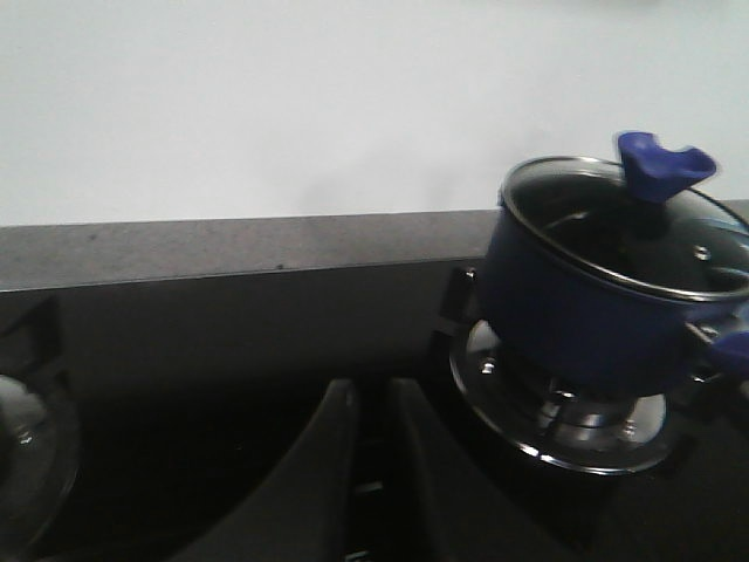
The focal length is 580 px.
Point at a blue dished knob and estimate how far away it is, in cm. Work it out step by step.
Pixel: (659, 172)
Edge pixels: (651, 202), (668, 149)
Apparent span = √((668 - 651)² + (202 - 149)²) = 56 px
Physical span ≈ 3.4 cm
Depth = focal length × physical span / apparent span = 580 × 3.4 / 56 = 35.2 cm
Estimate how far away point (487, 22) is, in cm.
55.0
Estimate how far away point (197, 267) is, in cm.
50.2
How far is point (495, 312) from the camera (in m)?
0.390
